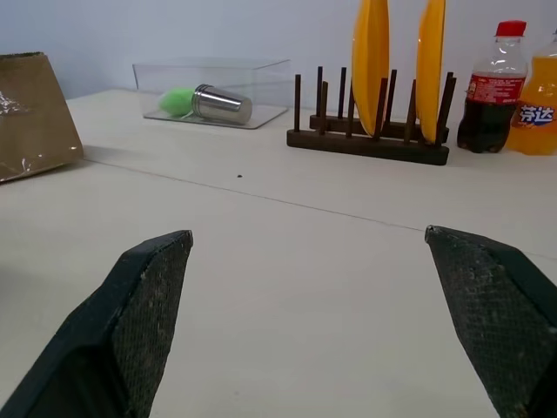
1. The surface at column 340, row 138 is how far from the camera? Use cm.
44.5 centimeters.
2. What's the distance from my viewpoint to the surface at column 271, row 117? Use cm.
59.6 centimeters.
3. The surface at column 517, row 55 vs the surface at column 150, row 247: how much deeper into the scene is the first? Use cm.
33.3 centimeters.
